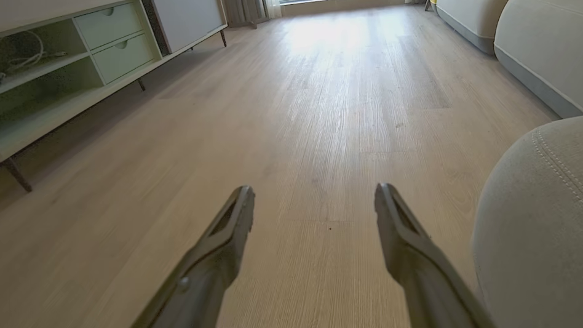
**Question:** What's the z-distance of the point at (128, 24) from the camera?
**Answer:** 1.46 m.

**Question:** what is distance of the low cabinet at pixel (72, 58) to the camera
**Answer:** 1.21 m.

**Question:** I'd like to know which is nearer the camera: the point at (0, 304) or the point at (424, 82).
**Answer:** The point at (0, 304).

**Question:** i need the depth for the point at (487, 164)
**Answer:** 0.80 m.

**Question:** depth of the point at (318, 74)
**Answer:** 1.58 m.

